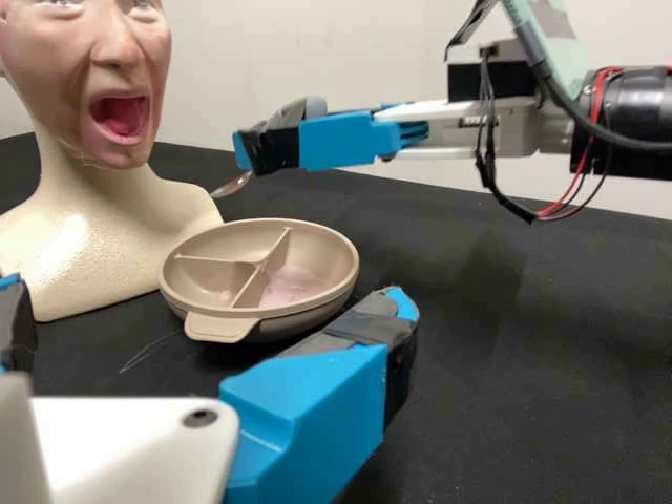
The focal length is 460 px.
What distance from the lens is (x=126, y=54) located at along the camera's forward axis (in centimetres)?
26.5

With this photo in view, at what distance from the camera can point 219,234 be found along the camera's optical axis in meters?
0.369

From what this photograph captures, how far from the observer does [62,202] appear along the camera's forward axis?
357 millimetres

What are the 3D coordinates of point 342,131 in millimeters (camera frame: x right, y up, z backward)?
(4, 72, -273)

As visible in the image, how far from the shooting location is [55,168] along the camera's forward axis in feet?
1.148

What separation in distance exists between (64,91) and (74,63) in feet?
0.067

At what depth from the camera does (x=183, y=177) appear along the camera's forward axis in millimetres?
640

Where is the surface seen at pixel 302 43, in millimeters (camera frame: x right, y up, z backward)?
(-47, 297, -654)

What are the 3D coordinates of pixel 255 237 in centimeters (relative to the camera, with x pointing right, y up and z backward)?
(-6.6, 1.2, -37.7)

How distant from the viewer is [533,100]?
0.230 meters

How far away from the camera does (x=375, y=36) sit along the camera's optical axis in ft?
1.999

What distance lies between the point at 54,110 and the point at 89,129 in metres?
0.021

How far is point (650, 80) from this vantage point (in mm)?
212

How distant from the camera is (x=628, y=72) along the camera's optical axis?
0.220 meters
